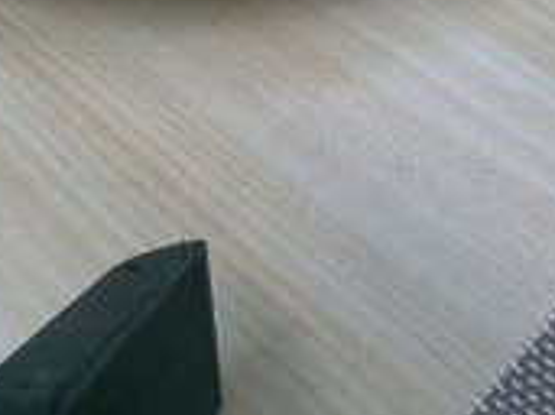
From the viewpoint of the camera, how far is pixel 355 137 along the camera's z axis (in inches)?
4.86

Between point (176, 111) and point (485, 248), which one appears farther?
point (176, 111)

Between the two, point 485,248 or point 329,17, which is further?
point 329,17

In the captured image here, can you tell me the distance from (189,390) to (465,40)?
0.085 meters

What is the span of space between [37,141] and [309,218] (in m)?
0.052

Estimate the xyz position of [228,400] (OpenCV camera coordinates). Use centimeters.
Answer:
(-0.6, 2.8, 10.3)

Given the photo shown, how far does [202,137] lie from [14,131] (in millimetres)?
34

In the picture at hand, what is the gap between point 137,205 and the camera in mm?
124

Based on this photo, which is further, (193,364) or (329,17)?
(329,17)

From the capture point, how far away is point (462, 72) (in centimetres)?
12.7

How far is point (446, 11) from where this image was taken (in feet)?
0.444

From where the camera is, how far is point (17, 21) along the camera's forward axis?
0.152 metres

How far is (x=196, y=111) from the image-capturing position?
0.436 feet

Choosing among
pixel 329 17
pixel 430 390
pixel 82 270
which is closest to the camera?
pixel 430 390

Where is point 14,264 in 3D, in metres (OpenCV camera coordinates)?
(-0.040, 0.009, 0.123)

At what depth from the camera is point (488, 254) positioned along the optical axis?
4.21 inches

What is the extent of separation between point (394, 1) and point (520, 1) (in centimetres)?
2.5

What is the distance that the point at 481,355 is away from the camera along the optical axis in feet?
0.325

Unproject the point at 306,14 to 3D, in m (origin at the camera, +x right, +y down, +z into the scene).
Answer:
(0.006, -0.038, 0.141)

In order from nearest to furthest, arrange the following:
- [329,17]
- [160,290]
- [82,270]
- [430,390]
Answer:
[160,290], [430,390], [82,270], [329,17]

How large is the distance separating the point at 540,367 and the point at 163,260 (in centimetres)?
5.4

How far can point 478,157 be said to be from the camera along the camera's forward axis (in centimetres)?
11.7

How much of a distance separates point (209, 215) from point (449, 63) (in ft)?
0.169
